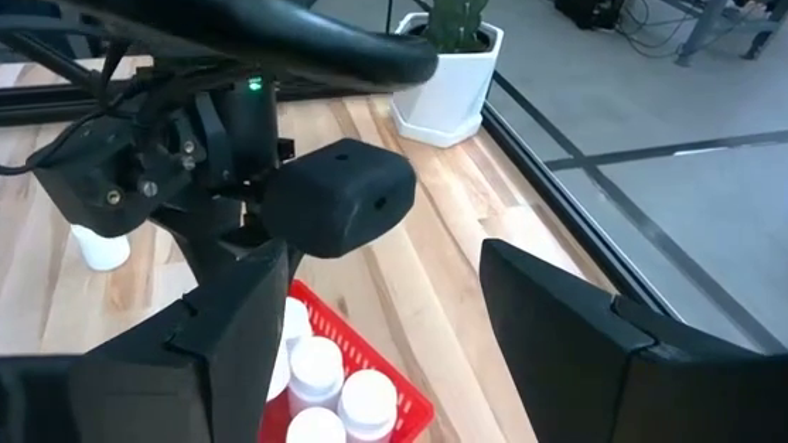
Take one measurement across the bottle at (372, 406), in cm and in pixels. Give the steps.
True size ≈ 3.7 cm
Opposite edges: (338, 406), (396, 406)
Size in pixels = 396 - 338 = 58 px
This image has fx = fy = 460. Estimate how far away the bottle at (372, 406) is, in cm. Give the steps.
Depth = focal length × true size / size in pixels = 460 × 3.7 / 58 = 29.3 cm
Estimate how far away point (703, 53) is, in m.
3.036
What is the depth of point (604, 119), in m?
2.334
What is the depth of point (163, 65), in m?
0.192
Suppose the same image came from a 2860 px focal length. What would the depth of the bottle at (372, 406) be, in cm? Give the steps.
Depth = focal length × true size / size in pixels = 2860 × 3.7 / 58 = 182.4 cm
